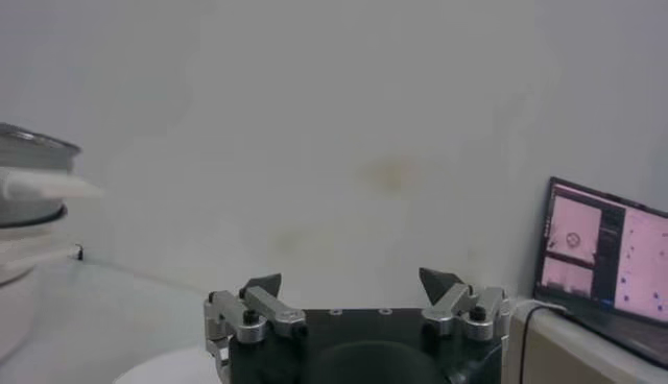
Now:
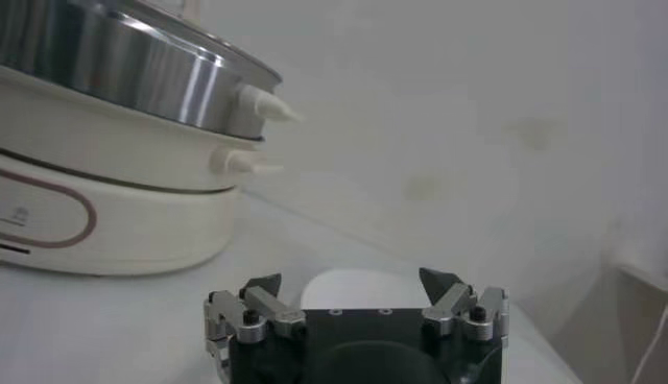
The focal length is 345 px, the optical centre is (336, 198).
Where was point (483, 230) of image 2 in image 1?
[356, 272]
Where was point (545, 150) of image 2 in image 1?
[400, 190]
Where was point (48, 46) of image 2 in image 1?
out of view
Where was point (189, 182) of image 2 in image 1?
out of view
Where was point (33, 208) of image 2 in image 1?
out of view
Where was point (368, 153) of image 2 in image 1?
[232, 208]
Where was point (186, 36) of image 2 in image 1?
out of view
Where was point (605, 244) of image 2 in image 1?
[465, 271]
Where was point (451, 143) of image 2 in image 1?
[313, 190]
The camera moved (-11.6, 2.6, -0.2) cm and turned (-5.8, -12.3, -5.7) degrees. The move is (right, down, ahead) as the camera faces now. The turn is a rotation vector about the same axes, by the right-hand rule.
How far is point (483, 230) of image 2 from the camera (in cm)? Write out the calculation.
Match in image 1: (356, 272)
Lens distortion: small
Without the rotation = (356, 272) rotated by (5.8, 12.3, 5.7) degrees = (425, 243)
Disparity in x = 425 − 483 = -58 px
Pixels from centre = 425 − 336 = 89 px
Depth = (focal length × move right − pixels from centre × move ahead) ÷ disparity = (345 × (-11.6) − 89 × (-0.2)) ÷ (-58) = (-4002 − (-17.8)) ÷ (-58) = -3984.2 ÷ (-58) = 68.7 cm
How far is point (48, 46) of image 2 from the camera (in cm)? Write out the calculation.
Match in image 1: out of view, so can't triangulate
Depth by eye ≈ 22.4 cm
